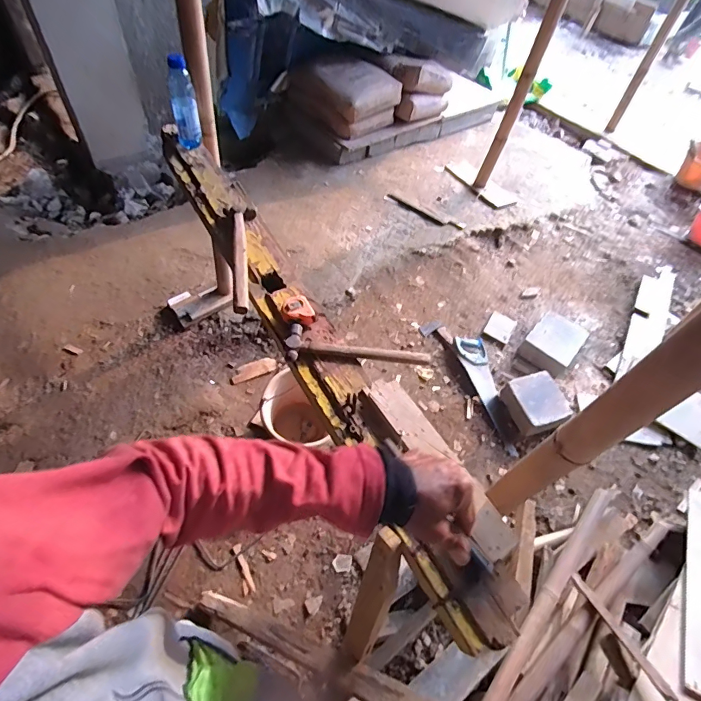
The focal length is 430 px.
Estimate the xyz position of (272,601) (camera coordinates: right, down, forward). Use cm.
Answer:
(-24.6, 79.3, 136.5)

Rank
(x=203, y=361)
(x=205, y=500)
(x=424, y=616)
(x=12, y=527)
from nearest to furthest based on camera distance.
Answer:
(x=12, y=527)
(x=205, y=500)
(x=424, y=616)
(x=203, y=361)

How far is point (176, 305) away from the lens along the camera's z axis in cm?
198.0

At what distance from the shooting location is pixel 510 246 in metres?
2.646

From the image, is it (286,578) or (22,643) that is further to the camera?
(286,578)

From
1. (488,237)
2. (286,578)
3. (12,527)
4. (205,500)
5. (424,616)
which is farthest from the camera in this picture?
(488,237)

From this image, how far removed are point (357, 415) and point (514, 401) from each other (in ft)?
4.184

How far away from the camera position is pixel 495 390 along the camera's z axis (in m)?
1.923

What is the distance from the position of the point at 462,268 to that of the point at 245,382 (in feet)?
4.373

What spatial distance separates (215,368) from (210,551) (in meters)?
0.731

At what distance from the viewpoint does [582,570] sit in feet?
4.731

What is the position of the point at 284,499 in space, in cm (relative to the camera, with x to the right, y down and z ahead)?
(-5.8, 13.2, 38.2)

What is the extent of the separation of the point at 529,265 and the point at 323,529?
76.72 inches

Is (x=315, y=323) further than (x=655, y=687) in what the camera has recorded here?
No

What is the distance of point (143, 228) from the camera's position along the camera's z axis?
242.7 centimetres

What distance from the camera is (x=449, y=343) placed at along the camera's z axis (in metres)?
2.059

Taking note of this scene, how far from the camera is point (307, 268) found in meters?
2.192

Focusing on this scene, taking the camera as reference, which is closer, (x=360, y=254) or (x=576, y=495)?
(x=576, y=495)

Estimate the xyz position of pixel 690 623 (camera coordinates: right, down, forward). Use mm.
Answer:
(991, 793, 1258)

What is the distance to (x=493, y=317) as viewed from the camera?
2.228 meters

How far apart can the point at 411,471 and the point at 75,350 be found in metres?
2.003

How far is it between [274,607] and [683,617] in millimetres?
1216

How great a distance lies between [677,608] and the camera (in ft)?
4.223
